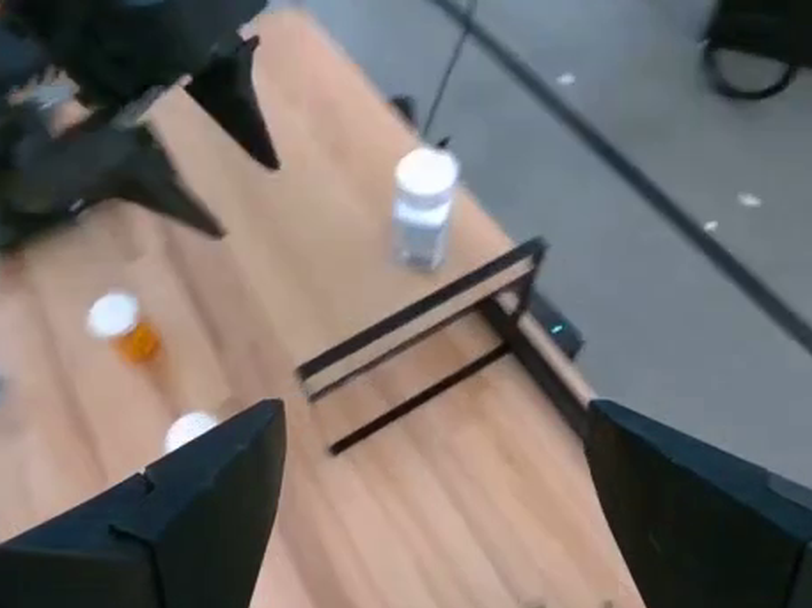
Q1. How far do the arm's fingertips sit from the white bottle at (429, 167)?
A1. 303 mm

